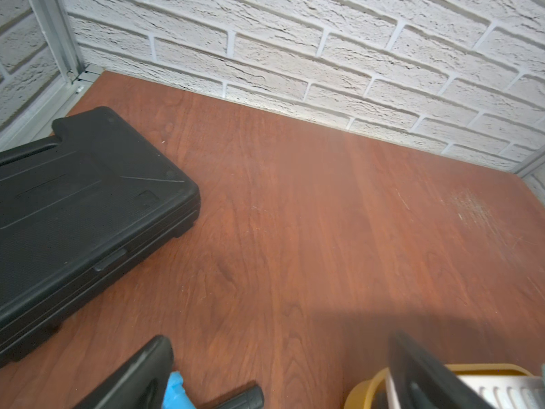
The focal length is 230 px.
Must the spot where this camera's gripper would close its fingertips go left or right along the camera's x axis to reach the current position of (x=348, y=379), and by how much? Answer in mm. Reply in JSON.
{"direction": "right", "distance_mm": 84}

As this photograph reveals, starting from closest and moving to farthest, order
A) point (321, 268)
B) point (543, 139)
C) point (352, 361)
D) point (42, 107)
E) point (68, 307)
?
point (68, 307), point (352, 361), point (321, 268), point (42, 107), point (543, 139)

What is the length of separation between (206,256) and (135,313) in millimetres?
91

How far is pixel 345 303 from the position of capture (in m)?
0.31

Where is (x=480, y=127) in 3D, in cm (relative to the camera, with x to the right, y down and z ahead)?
(55.7, -19.1, 59.6)

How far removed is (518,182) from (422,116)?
0.39m

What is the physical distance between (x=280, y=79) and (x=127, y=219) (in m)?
0.42

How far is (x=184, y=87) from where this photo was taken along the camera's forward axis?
526mm

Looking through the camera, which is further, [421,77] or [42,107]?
[421,77]

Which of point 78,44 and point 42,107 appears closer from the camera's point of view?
point 42,107

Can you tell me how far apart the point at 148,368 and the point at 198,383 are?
0.627 ft

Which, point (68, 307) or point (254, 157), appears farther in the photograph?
point (254, 157)

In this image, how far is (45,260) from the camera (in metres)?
0.20

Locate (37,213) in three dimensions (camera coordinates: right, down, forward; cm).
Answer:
(-22.1, 0.8, 22.5)

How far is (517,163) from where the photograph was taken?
679mm

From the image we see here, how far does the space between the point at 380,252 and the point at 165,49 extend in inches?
21.63

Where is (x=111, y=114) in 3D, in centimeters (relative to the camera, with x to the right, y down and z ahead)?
(-21.5, -11.3, 31.9)

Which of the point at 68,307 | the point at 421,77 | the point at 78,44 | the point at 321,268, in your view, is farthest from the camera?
the point at 421,77

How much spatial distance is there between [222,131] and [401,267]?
393 mm

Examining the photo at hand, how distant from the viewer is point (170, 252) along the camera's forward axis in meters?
0.29

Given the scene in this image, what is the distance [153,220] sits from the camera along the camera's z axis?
9.74 inches

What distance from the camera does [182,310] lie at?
0.846 feet

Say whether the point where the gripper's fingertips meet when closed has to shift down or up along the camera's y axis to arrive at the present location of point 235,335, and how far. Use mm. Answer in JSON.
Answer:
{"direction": "down", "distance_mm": 85}

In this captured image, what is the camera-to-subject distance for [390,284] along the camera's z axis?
0.34 metres

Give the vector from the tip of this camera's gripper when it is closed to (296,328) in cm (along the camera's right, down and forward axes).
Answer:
(2.6, 8.8, 18.2)

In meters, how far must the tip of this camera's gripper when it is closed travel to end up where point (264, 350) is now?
0.19

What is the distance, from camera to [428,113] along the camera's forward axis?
57.0 centimetres
